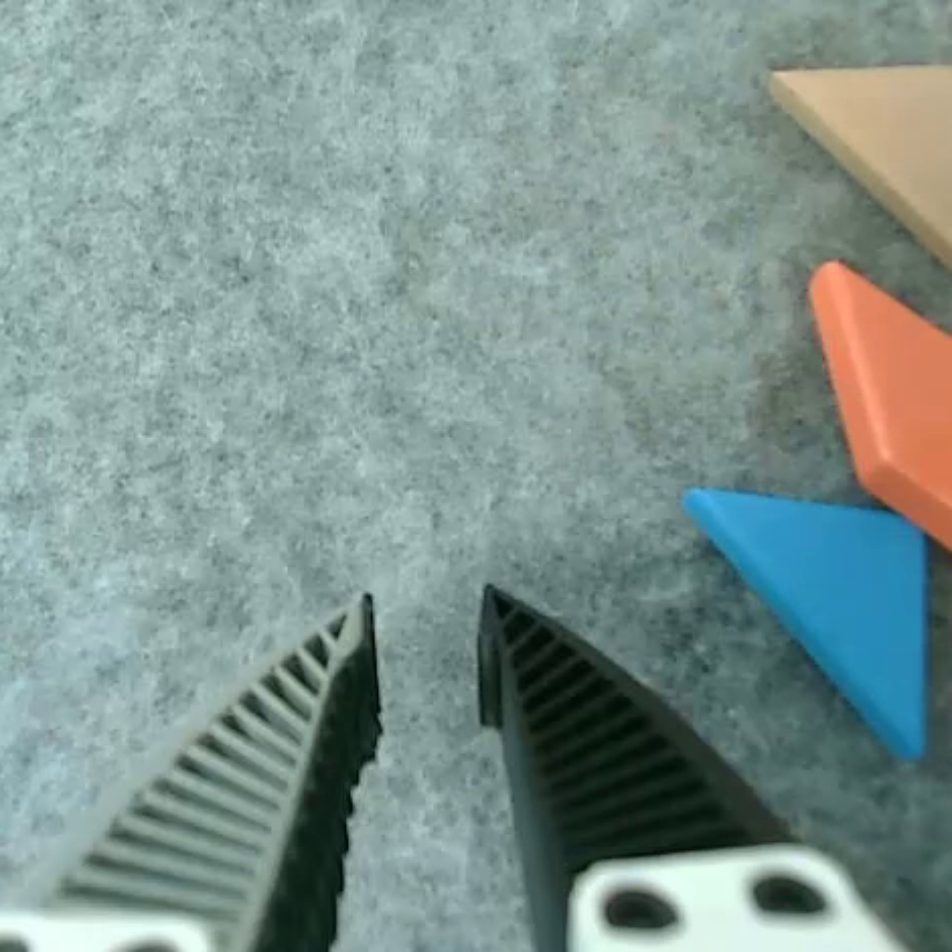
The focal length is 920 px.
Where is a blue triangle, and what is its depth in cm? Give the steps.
Pixel: (829, 610)
Edges: (794, 633), (916, 529)
Size in pixels = √((916 − 794)² + (633 − 529)²) = 160 px
True size ≈ 2.1 cm
Distance = focal length × true size ÷ size in pixels = 920 × 2.1 ÷ 160 = 12.1 cm
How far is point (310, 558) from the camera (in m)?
0.135
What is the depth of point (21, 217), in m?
0.149
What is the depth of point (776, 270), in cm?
13.4
